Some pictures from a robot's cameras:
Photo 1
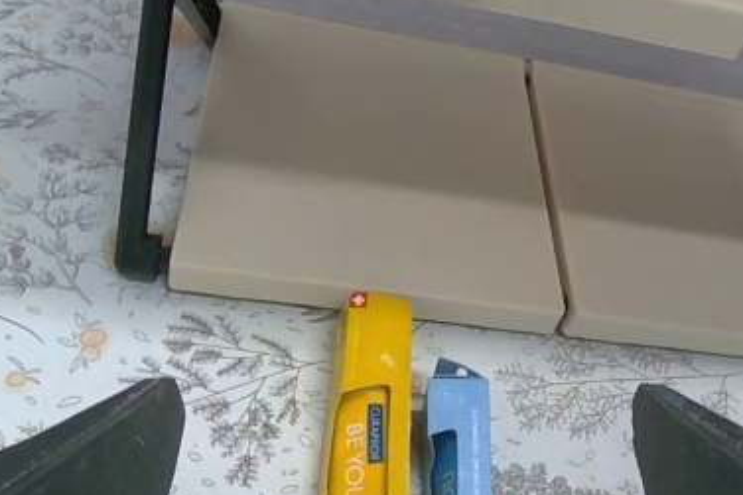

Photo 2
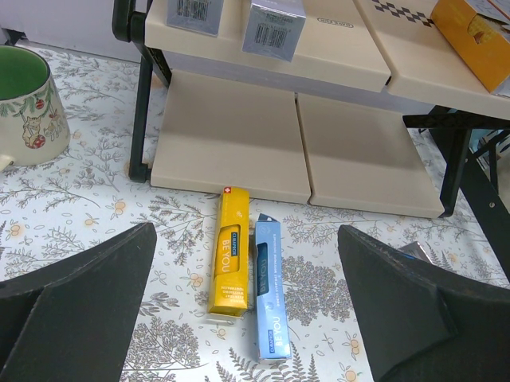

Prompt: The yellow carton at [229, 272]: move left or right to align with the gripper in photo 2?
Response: Right

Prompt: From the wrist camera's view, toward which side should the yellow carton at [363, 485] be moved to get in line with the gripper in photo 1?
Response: Right

